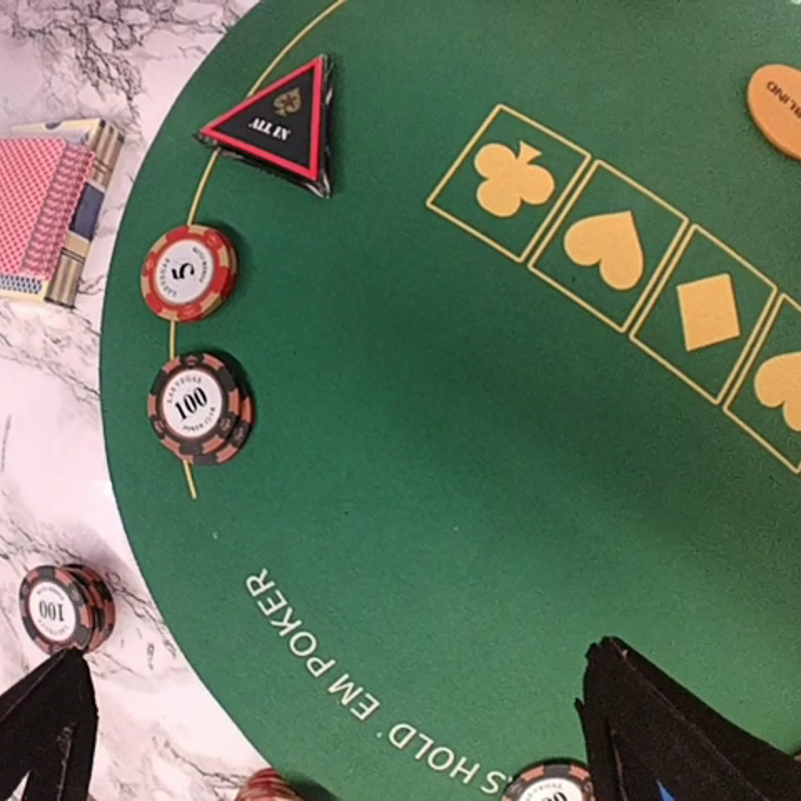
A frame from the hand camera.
What distance is the chip at x=191, y=267 from the robot's fingertips? Give it in centimetres.
17.3
Identify whether the end effector should move up or down in the wrist image to point at the orange disc at x=795, y=115.
up
Give me the side offset to the orange disc at x=795, y=115, measured from the fingertips. Give it in centimetres. Count right as positive.
19.9
For alignment with the dark triangular marker at x=276, y=132, what lateral step should the arm take? Give it in centimetres. Count right as positive.
-2.4
In the gripper frame, how far must I translate up or down so I'm aligned with the dark triangular marker at x=276, y=132? Give it in centimetres. Count down as positive.
-8.9
